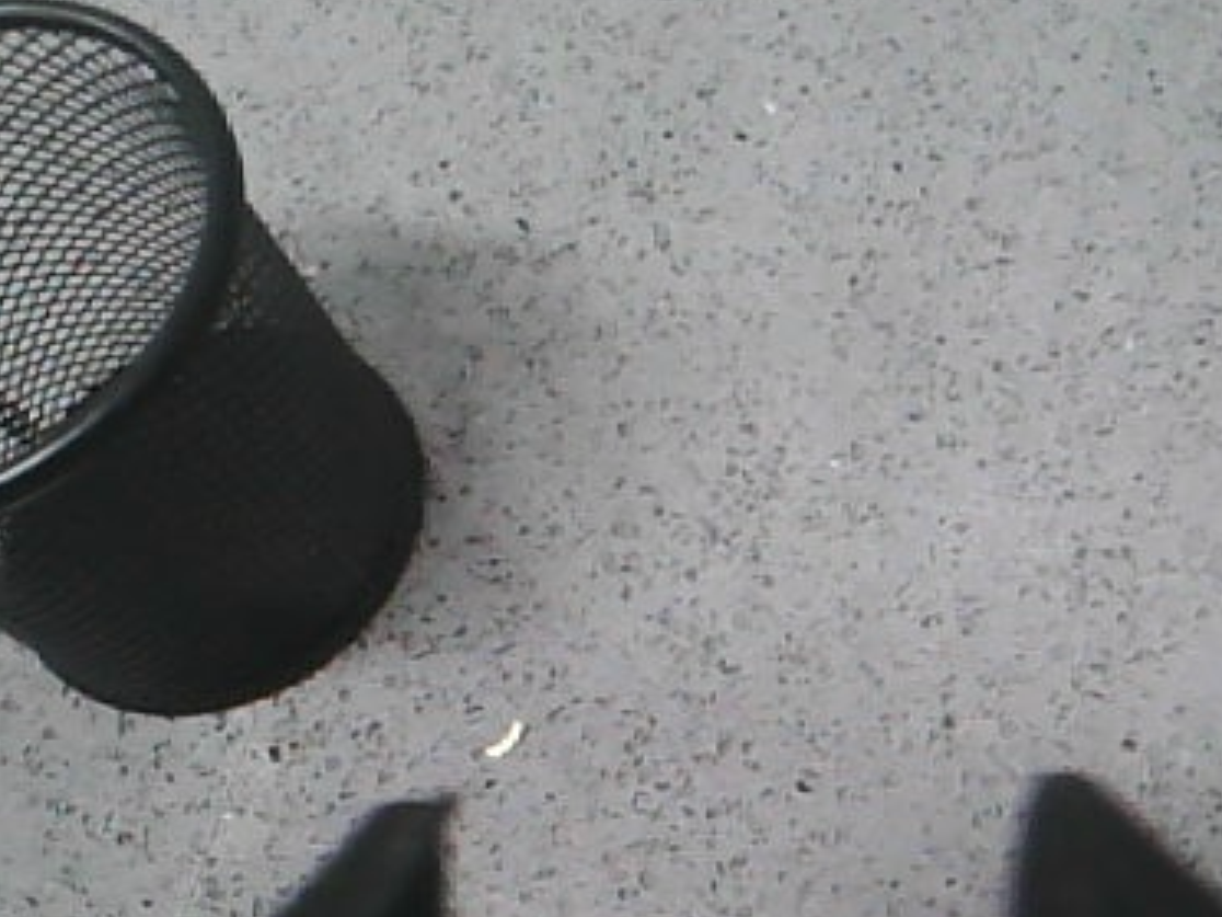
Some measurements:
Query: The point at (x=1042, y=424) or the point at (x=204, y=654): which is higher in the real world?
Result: It's the point at (x=204, y=654).
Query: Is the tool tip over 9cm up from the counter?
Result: yes
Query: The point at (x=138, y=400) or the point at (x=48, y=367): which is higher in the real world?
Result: The point at (x=138, y=400) is higher.
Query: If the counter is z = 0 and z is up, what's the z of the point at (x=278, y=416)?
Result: Its height is 6.0cm.
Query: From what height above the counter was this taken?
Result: The camera is at 27.0cm.
